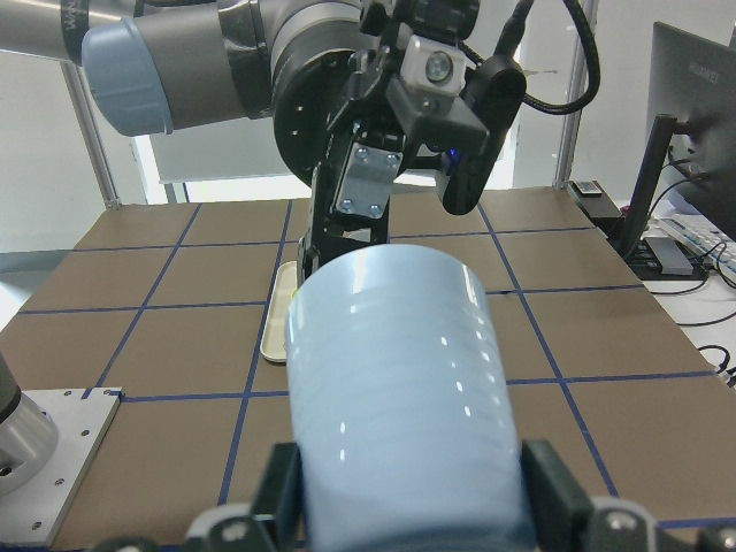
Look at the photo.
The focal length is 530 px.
Operator: What's the as-the-crow-flies distance from the surface at (101,466) to the cup at (397,392)? Report lengths in cm.
Robot: 72.0
Operator: Please tell me the depth of the surface at (275,261) as seen from the camera. Report lengths in cm.
Robot: 114.3
Operator: I'd like the distance from the camera to the cup at (397,392). Report lengths in cm.
Robot: 13.3
Operator: The surface at (666,124) further away than the surface at (403,466)? (yes/no)
Robot: Yes
Operator: Quick one: depth of the surface at (278,326)? Report lengths in cm.
Robot: 95.0
Operator: What's the distance from my viewpoint to the surface at (101,466)? Report lengths in cm.
Robot: 71.2
Operator: What's the distance to the surface at (543,247) from the camera position? Report lengths in cm.
Robot: 115.7
